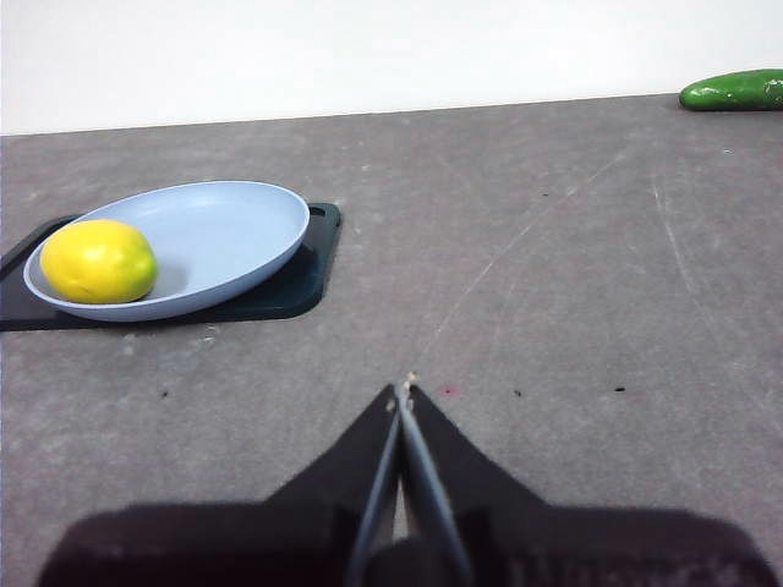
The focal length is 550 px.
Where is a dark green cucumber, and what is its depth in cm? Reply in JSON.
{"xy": [743, 91], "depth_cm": 61.7}
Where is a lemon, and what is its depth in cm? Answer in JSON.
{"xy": [96, 262], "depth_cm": 33.9}
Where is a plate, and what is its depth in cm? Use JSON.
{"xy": [218, 235], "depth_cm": 45.0}
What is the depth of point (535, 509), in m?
0.058
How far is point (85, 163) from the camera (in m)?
0.644
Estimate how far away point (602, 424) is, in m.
0.273
